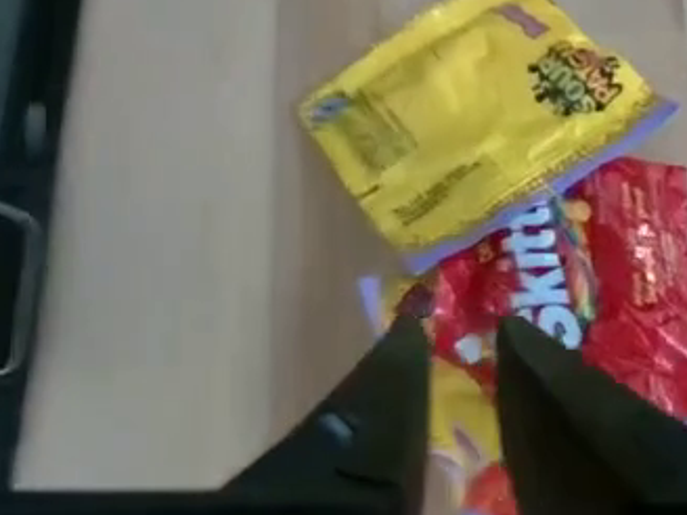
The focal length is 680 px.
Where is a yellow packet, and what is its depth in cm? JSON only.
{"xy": [486, 105], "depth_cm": 18.1}
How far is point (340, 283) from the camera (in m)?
0.19
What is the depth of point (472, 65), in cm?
18.6
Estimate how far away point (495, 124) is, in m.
0.18
